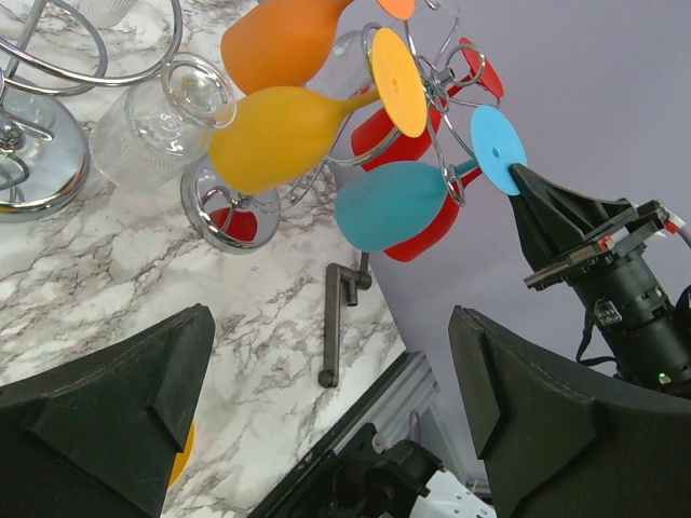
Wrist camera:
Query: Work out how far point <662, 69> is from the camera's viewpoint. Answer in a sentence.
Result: Seen from the camera, point <662, 69> lies at a depth of 0.496 meters.
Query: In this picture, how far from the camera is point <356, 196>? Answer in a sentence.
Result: From where the picture was taken, point <356, 196> is about 0.415 meters away.
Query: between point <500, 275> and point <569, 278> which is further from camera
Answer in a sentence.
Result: Depth comparison of point <500, 275> and point <569, 278>: the farther is point <500, 275>.
